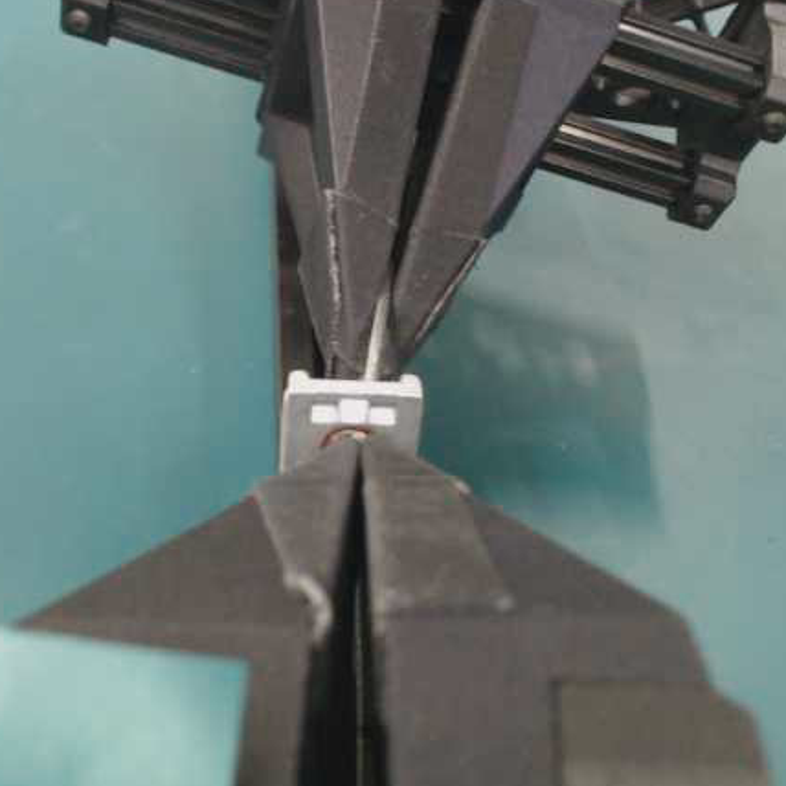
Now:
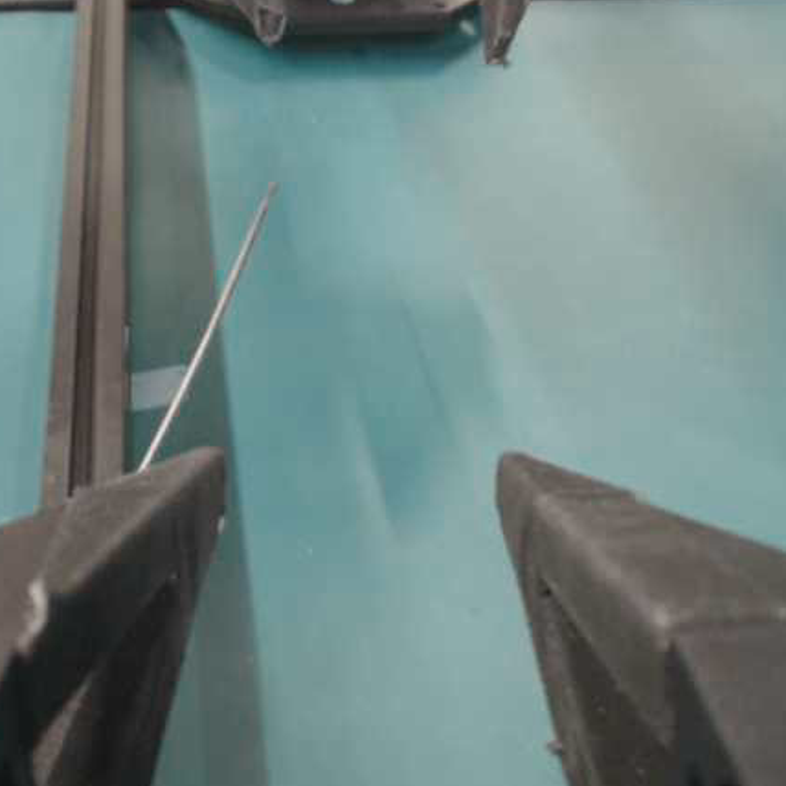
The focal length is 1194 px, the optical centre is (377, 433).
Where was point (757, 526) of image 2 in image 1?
out of view
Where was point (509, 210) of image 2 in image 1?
hidden
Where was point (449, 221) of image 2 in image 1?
hidden
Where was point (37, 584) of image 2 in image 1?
on the gripper
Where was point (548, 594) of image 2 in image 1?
on the gripper
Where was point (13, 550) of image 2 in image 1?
on the gripper
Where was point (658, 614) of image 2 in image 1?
on the gripper
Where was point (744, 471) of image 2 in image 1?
out of view
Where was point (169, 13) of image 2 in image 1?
out of view
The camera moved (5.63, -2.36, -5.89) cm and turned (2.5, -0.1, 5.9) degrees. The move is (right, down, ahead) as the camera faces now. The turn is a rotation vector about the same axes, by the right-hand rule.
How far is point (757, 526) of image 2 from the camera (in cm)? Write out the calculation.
Match in image 1: out of view, so can't triangulate
Depth by eye ~ 32.8 cm
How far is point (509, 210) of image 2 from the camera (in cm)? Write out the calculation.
Match in image 1: hidden, so can't triangulate
Depth by eye ~ 45.0 cm
